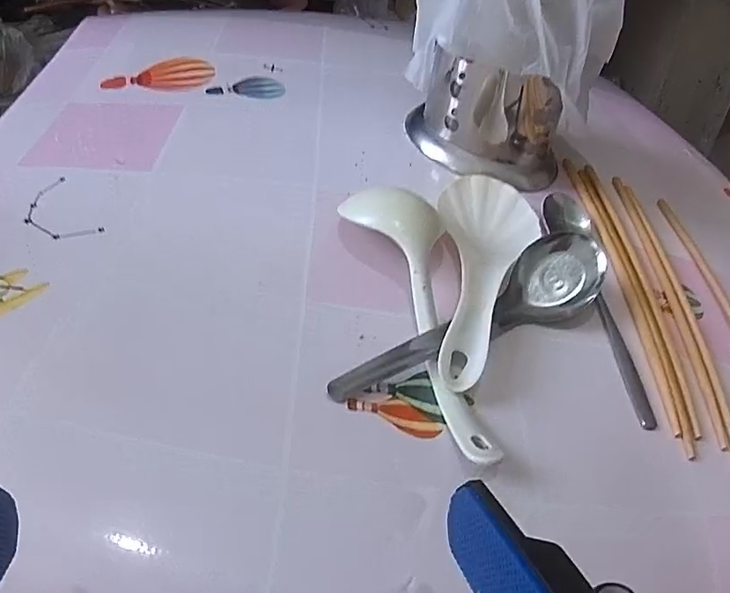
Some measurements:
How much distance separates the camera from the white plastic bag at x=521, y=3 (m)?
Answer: Maybe 0.270 m.
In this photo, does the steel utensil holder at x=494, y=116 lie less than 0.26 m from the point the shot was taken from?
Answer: No.
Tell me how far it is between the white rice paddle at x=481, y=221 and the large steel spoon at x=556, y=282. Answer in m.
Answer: Close to 0.065 m.
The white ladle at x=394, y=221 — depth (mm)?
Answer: About 265 mm from the camera.
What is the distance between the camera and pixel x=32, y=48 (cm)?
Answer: Roughly 57.5 cm.
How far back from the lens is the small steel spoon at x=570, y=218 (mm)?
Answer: About 322 mm from the camera.
